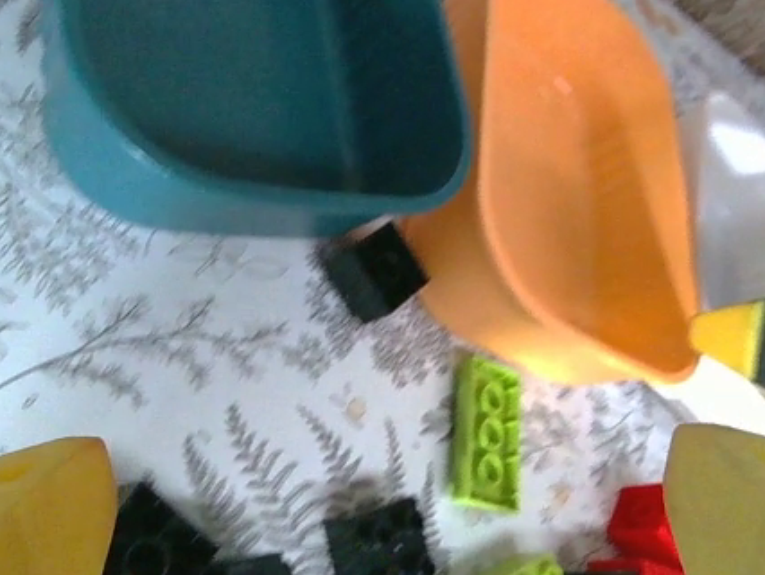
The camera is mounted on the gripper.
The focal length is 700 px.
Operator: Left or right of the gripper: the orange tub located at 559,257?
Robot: right
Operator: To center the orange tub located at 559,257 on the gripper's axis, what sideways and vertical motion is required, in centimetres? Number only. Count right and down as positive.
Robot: [10.4, 13.1]
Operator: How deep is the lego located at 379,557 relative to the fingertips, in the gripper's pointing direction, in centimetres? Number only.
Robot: 9.6
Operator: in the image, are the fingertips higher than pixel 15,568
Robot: yes
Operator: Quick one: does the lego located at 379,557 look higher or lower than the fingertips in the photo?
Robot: lower
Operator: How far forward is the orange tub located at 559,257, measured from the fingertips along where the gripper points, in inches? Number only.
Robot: 11.2
